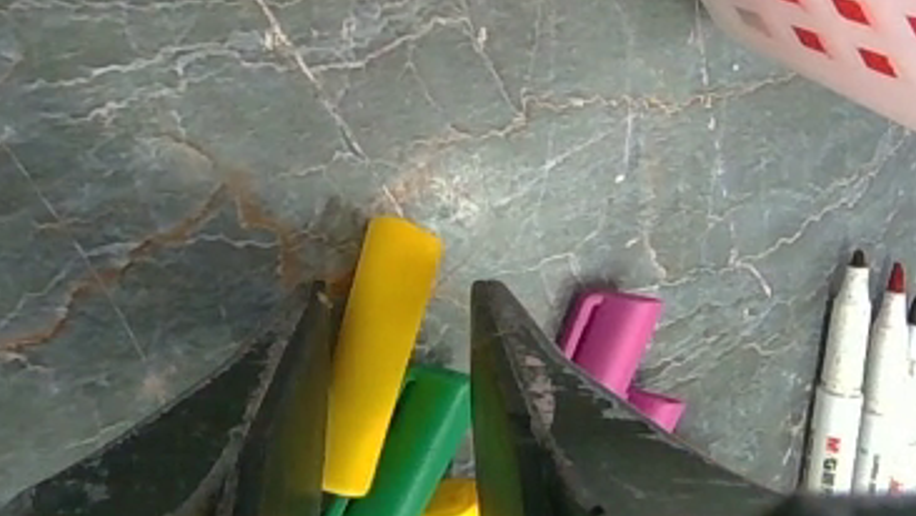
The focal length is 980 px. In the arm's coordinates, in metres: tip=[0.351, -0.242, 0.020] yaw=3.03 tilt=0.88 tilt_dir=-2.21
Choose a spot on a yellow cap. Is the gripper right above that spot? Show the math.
Yellow cap: at (381, 354)
Spot straight below the gripper: (395, 302)
Offset right in the image: about -0.003 m
Offset up in the image: about -0.007 m
Image right, in the arm's axes = (cos(yaw), sin(yaw)) = (cos(3.03), sin(3.03)) = (-0.994, 0.111)
Image up, in the arm's axes = (-sin(yaw), cos(yaw)) = (-0.111, -0.994)
Move = offset right * image right + offset up * image up = -0.003 * (-0.994, 0.111) + (-0.007) * (-0.111, -0.994) = (0.004, 0.007) m
New position = tip + move = (0.351, -0.242) + (0.004, 0.007) = (0.355, -0.235) m
Distance to move = sqrt(0.004^2 + 0.007^2) = 0.008 m
Lined up (within 0.02 m)? 0.008 < 0.02, so yes
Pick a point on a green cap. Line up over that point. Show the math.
Green cap: at (396, 494)
Spot straight below the gripper: (395, 302)
Offset right in the image: about 0.001 m
Offset up in the image: about -0.032 m
Image right, in the arm's axes = (cos(yaw), sin(yaw)) = (cos(3.03), sin(3.03)) = (-0.994, 0.111)
Image up, in the arm's axes = (-sin(yaw), cos(yaw)) = (-0.111, -0.994)
Move = offset right * image right + offset up * image up = 0.001 * (-0.994, 0.111) + (-0.032) * (-0.111, -0.994) = (0.003, 0.032) m
New position = tip + move = (0.351, -0.242) + (0.003, 0.032) = (0.354, -0.210) m
Distance to move = sqrt(0.003^2 + 0.032^2) = 0.032 m
Lined up before the move (within 0.02 m)? 0.032 >= 0.02, so no
